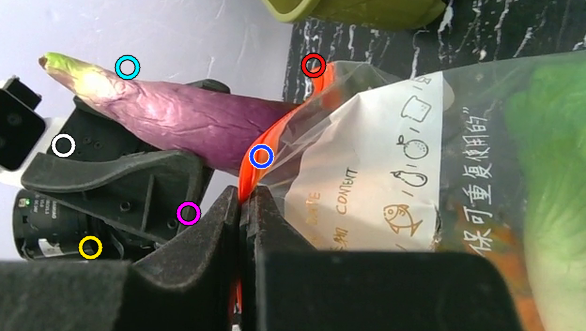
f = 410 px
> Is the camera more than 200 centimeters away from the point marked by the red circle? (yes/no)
No
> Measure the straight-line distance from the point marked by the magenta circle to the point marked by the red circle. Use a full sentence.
The straight-line distance between the point marked by the magenta circle and the point marked by the red circle is 51.6 centimeters.
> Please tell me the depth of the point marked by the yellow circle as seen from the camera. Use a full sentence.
The distance from the camera to the point marked by the yellow circle is 30.3 centimeters.
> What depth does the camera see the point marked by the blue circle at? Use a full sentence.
From the lens, the point marked by the blue circle is about 15.1 centimeters away.
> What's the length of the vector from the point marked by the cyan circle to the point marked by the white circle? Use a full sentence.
distance from the point marked by the cyan circle to the point marked by the white circle is roughly 50.1 centimeters
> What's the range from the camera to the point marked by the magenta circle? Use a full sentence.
Looking through the camera, the point marked by the magenta circle is about 22.8 centimeters away.
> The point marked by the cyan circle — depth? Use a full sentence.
Relative to the camera, the point marked by the cyan circle sits at a depth of 69.1 centimeters.
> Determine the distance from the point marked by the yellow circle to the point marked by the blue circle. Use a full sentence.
The distance of the point marked by the yellow circle from the point marked by the blue circle is about 21.8 centimeters.
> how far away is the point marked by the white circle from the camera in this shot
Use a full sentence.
The distance from the camera to the point marked by the white circle is 24.1 centimeters.
